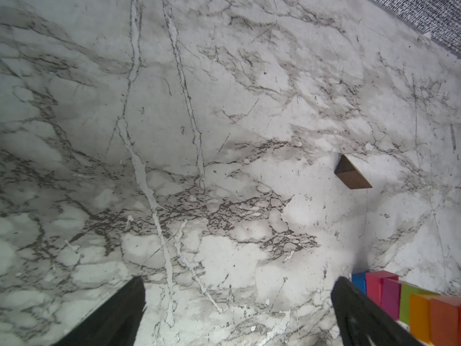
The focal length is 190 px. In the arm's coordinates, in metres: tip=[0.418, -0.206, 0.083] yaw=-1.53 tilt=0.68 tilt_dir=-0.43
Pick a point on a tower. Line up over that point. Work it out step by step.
Tower: pixel (432, 309)
Going straight down, the gripper lands at: (204, 253)
Gap right in the picture ≈ 0.154 m
Gap up in the picture ≈ -0.033 m
Picture right, in the arm's axes = (cos(yaw), sin(yaw)) = (cos(-1.53), sin(-1.53)) = (0.041, -0.999)
Picture up, in the arm's axes = (-sin(yaw), cos(yaw)) = (0.999, 0.041)
Move = gap right × picture right + gap up × picture up = 0.154 × (0.041, -0.999) + (-0.033) × (0.999, 0.041) = (-0.027, -0.155) m
Target = tip + move = (0.418, -0.206) + (-0.027, -0.155) = (0.391, -0.361) m
Length of the move = √((-0.027)² + (-0.155)²) = 0.157 m
Already lined up (within 0.02 m)? 0.157 ≥ 0.02, so no
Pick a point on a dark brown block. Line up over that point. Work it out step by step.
Dark brown block: pixel (351, 173)
Going straight down, the gripper lands at: (204, 253)
Gap right in the picture ≈ 0.151 m
Gap up in the picture ≈ 0.069 m
Picture right, in the arm's axes = (cos(yaw), sin(yaw)) = (cos(-1.53), sin(-1.53)) = (0.041, -0.999)
Picture up, in the arm's axes = (-sin(yaw), cos(yaw)) = (0.999, 0.041)
Move = gap right × picture right + gap up × picture up = 0.151 × (0.041, -0.999) + 0.069 × (0.999, 0.041) = (0.075, -0.148) m
Target = tip + move = (0.418, -0.206) + (0.075, -0.148) = (0.493, -0.354) m
Length of the move = √(0.075² + (-0.148)²) = 0.166 m
Already lined up (within 0.02 m)? 0.166 ≥ 0.02, so no
